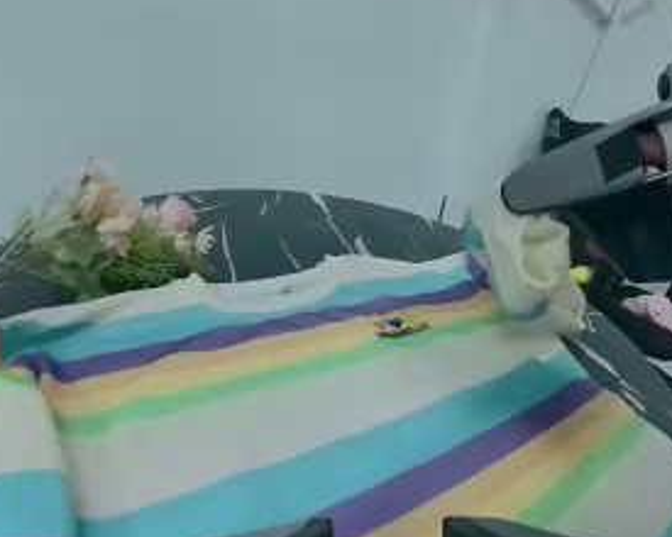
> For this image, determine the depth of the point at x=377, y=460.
19.6 centimetres
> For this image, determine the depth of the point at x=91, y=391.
21.9 centimetres
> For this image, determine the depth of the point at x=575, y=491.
17.5 centimetres
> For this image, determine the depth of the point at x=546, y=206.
17.7 centimetres
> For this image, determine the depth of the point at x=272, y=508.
16.4 centimetres
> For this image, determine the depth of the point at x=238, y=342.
28.0 centimetres
